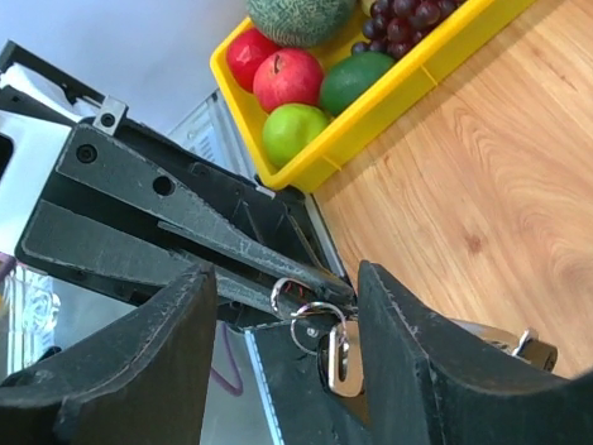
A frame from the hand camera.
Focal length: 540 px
**Give me the depth of the spot at pixel (x=519, y=176). Tell me briefly.**
Roughly 448 mm from the viewpoint.

**Give me the depth of the spot at pixel (x=338, y=118). Tell me briefly.**
Roughly 508 mm from the viewpoint.

**Give me the depth of the spot at pixel (x=48, y=314). Tell me briefly.**
Roughly 816 mm from the viewpoint.

**Give me the depth of the spot at pixel (x=6, y=209). Tell me briefly.**
Roughly 206 mm from the viewpoint.

**Give me the depth of the spot at pixel (x=491, y=206). Tell me briefly.**
Roughly 454 mm from the viewpoint.

